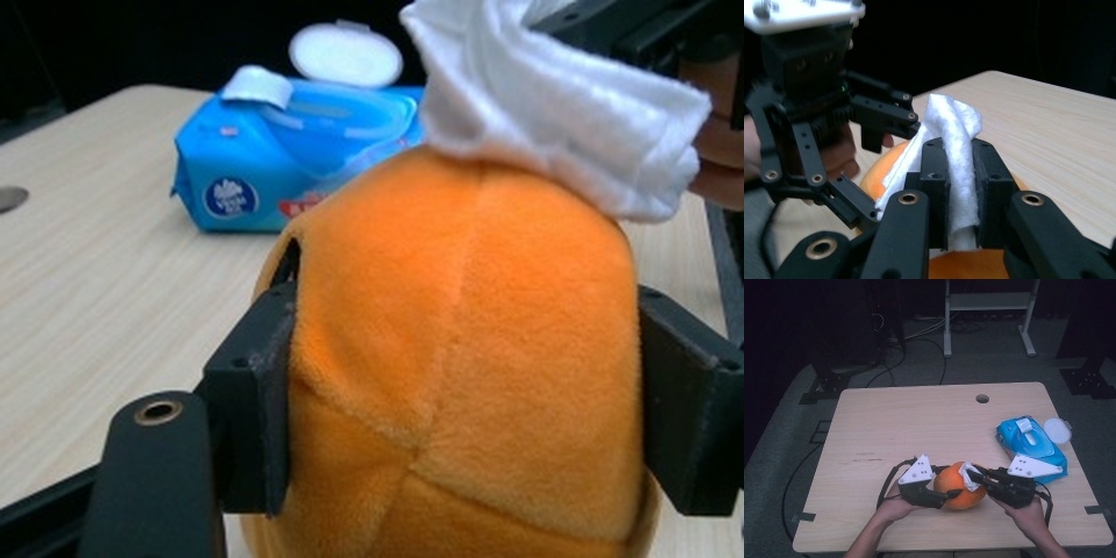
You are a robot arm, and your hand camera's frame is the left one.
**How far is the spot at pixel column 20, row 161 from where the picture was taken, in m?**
0.463

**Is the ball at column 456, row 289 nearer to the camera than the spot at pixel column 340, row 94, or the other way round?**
ball at column 456, row 289

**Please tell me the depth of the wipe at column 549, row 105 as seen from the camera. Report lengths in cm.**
8.8

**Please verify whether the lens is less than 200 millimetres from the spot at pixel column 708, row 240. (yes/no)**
no

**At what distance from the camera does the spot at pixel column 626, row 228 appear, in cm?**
34.4

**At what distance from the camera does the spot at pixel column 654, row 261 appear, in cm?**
31.5

